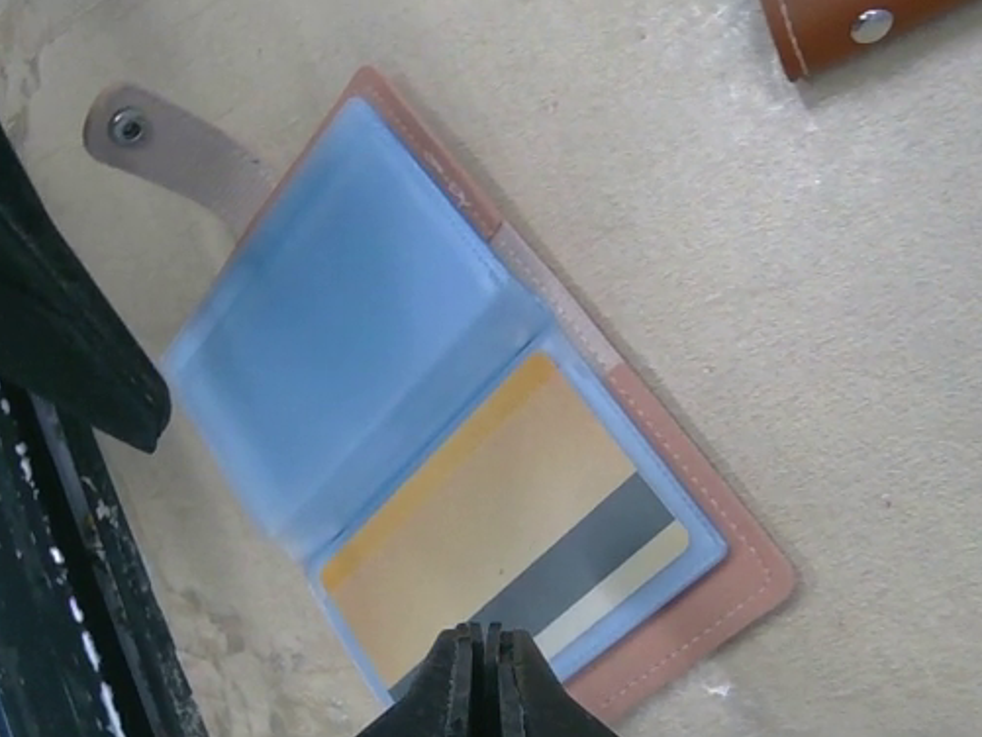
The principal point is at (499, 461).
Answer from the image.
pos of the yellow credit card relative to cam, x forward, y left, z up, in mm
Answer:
190, -5, -16
